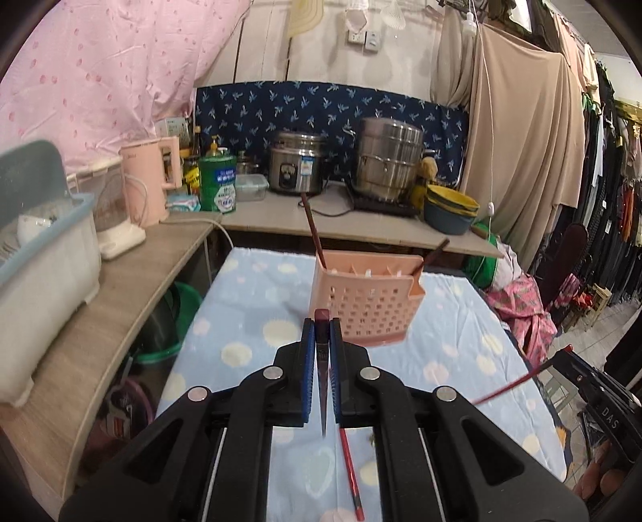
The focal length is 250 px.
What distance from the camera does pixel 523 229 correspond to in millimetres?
1078

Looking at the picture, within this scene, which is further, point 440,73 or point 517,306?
point 440,73

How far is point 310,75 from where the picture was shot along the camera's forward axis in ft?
3.376

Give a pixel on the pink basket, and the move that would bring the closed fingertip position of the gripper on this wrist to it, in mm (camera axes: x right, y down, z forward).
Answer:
[365, 304], offset (65, 31, 228)

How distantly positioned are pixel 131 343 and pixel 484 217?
1.601 metres

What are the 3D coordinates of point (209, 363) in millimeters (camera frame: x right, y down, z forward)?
(-170, 157, 323)

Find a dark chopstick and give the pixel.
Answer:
[322, 353]

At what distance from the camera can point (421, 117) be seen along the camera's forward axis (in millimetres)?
1054

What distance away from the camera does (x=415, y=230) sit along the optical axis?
847mm

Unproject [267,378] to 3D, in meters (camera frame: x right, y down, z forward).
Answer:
(-0.017, 0.037, 0.071)

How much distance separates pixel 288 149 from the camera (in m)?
0.893

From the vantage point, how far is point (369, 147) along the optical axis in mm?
842

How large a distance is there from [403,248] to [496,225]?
85.7 cm

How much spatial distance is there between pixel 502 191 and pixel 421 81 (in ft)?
2.544

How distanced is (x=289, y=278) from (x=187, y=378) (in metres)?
0.305

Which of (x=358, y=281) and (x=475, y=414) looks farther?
(x=358, y=281)

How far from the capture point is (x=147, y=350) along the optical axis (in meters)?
0.498

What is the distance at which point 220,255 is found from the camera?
34.37 inches

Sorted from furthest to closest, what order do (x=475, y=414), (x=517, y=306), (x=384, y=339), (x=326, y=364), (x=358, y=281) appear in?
(x=517, y=306), (x=384, y=339), (x=358, y=281), (x=326, y=364), (x=475, y=414)
